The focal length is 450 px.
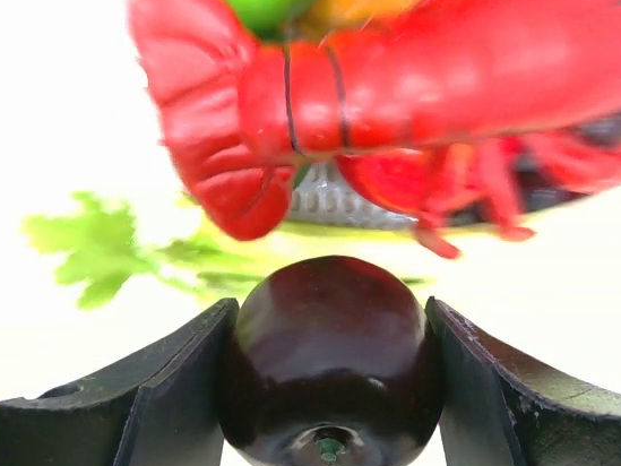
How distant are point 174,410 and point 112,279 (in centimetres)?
8.7

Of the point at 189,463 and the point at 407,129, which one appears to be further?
the point at 407,129

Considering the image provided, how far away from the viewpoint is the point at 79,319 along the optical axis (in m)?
0.26

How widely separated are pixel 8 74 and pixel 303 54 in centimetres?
19.6

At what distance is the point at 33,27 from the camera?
237 mm

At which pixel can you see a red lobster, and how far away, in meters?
(419, 76), 0.116 meters

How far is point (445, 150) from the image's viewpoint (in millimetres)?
149

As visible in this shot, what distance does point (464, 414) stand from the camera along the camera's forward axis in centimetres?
9.8

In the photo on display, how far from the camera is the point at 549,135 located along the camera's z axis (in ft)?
0.51

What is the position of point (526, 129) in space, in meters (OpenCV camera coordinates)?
(0.065, -0.031, 0.132)

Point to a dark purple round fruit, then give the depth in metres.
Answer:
(328, 364), 0.102 metres

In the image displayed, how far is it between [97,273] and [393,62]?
4.56 inches

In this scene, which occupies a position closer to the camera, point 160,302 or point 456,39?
point 456,39

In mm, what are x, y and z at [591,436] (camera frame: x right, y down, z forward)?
(33, 24, 49)

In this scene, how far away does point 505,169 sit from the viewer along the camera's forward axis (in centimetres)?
15.3

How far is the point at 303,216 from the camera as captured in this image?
0.21 meters

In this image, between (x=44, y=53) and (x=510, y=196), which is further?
(x=44, y=53)

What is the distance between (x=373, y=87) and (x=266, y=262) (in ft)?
0.33

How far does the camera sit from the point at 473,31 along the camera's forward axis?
0.383 feet
